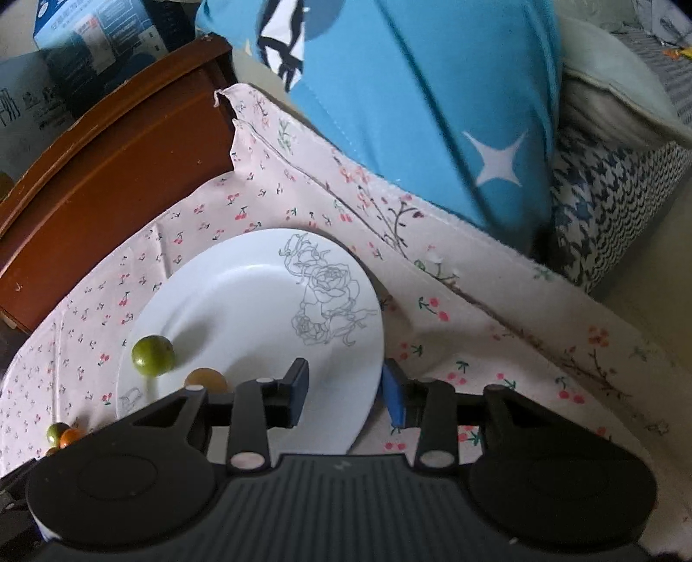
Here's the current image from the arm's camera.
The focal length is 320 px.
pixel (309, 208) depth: 240 mm
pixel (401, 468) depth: 54 mm
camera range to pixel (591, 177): 165 mm
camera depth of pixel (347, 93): 106 mm
